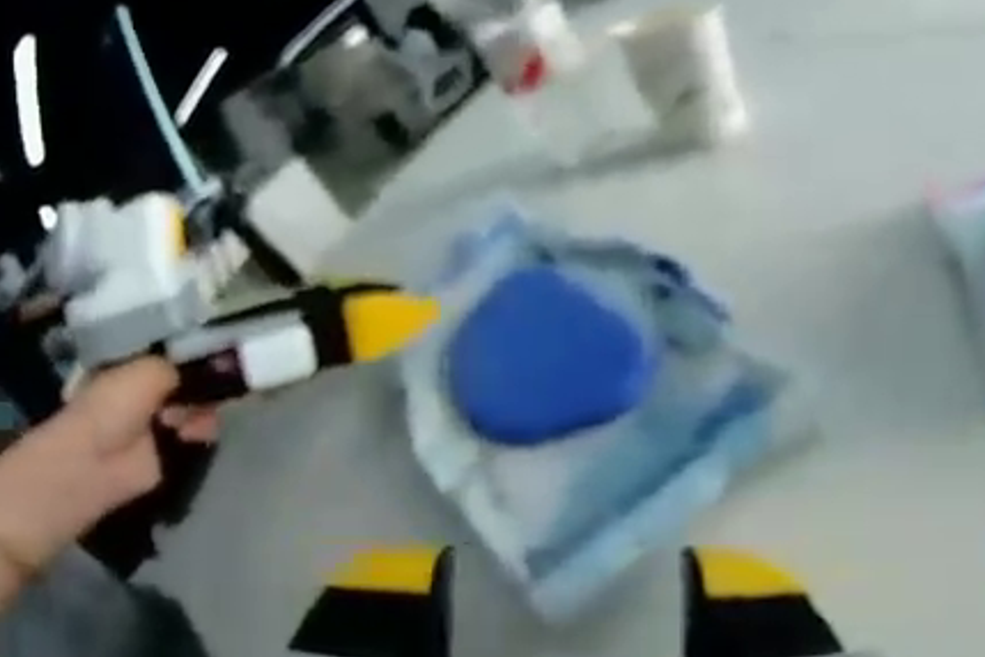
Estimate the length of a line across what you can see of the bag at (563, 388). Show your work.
Physical size ~ 12.6 cm
Edges: (436, 486), (697, 287)
Apparent size = sqrt((697 - 436)**2 + (486 - 287)**2) = 328 px
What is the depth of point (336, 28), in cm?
428.5
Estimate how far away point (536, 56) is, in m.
0.268
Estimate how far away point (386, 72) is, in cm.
425.9
